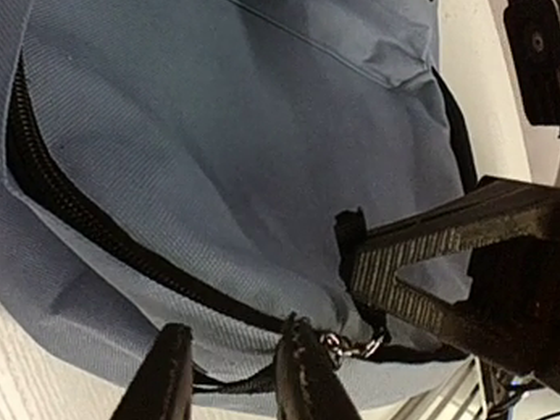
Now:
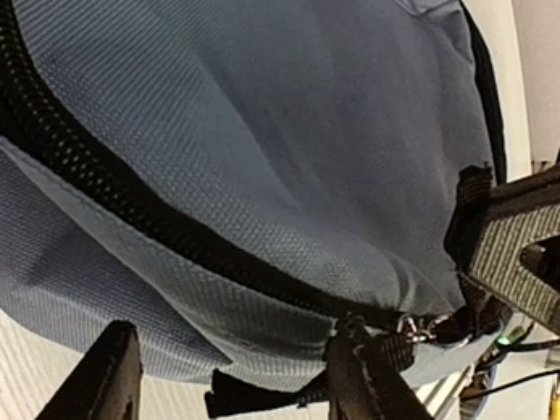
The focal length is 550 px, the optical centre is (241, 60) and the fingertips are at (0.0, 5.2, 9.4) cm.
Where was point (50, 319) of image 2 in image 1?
[69, 343]
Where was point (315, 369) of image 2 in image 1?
[255, 367]
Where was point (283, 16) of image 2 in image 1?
[255, 101]
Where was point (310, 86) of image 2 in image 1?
[280, 158]
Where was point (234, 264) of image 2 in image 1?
[195, 291]
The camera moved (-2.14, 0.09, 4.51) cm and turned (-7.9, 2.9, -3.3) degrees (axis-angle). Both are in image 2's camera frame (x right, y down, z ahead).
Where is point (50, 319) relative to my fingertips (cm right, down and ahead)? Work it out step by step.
Match in image 1: (69, 343)
Lens distortion: too large to triangulate
Estimated depth ~ 13.3 cm
Right of the camera ~ -5.2 cm
Down from the camera ~ 7.0 cm
Offset = (right, down, depth) - fingertips = (-5.2, 7.0, 13.3) - (0.0, 5.2, 9.4) = (-5.2, 1.8, 3.9) cm
If I closed now, would that point be between the fingertips? no
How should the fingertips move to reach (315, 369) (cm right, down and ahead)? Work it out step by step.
Match in image 1: (255, 367)
Lens distortion: too large to triangulate
Estimated depth ~ 10.0 cm
Right of the camera ~ 1.5 cm
Down from the camera ~ 6.3 cm
Offset = (right, down, depth) - fingertips = (1.5, 6.3, 10.0) - (0.0, 5.2, 9.4) = (1.5, 1.1, 0.6) cm
If I closed now, would that point be between the fingertips? maybe
